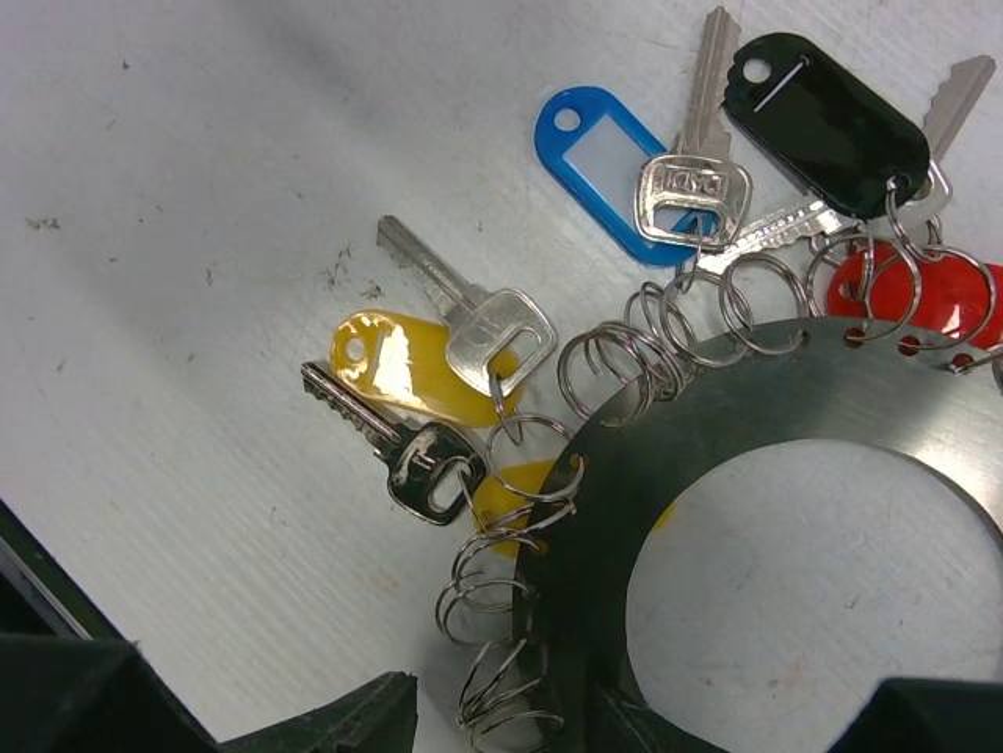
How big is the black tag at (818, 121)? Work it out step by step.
Real size ≈ 4.5 cm
Endpoints: (736, 55), (911, 196)
Apparent size = √((911 − 736)² + (196 − 55)²) = 225 px
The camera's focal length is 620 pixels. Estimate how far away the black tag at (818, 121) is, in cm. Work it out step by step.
Depth = focal length × real size / apparent size = 620 × 4.5 / 225 = 12.4 cm
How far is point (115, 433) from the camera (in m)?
0.160
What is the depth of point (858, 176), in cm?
12.3
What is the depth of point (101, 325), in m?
0.156
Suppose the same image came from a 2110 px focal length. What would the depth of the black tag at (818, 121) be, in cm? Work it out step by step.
Depth = focal length × real size / apparent size = 2110 × 4.5 / 225 = 42.2 cm
